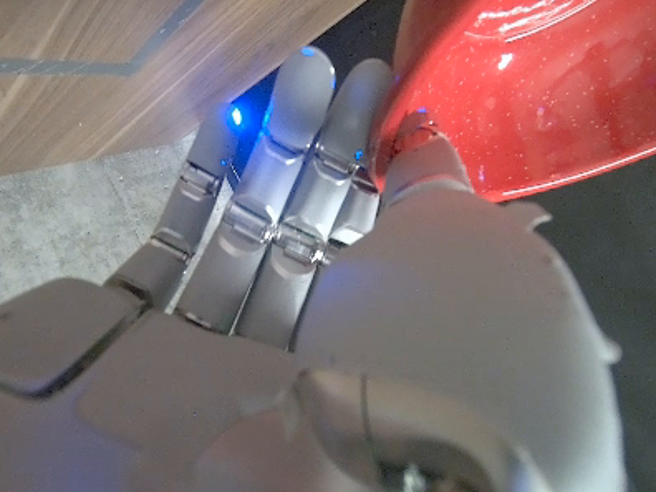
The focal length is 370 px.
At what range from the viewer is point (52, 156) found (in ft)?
1.35

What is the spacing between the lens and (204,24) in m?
0.32

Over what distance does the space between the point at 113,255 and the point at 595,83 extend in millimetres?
531

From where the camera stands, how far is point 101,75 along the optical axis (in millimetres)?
306

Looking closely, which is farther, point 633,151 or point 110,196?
point 110,196

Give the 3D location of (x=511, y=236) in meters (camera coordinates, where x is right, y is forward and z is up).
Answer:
(0.030, 0.067, 0.001)

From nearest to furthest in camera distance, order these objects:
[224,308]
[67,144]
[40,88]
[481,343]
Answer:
[481,343], [224,308], [40,88], [67,144]

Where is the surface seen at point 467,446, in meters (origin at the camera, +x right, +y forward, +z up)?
(0.017, 0.048, -0.023)

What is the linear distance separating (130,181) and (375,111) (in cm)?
54.5

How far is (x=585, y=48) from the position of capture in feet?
0.51

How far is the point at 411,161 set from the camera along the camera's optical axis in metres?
0.10

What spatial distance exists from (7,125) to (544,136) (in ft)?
1.33

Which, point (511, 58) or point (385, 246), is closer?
point (385, 246)

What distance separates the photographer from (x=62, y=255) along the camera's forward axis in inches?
16.97

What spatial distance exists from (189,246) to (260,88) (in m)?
0.51

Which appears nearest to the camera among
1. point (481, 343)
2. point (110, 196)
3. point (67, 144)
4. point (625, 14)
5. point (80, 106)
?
point (481, 343)

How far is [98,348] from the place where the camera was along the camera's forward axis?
2.45 inches

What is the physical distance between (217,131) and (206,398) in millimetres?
86

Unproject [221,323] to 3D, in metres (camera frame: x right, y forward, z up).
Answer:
(-0.032, 0.104, -0.021)

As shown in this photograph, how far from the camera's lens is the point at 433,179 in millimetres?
88

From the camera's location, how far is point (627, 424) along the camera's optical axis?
1.730ft

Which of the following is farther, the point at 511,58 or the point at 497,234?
the point at 511,58

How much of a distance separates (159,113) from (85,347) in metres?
0.47
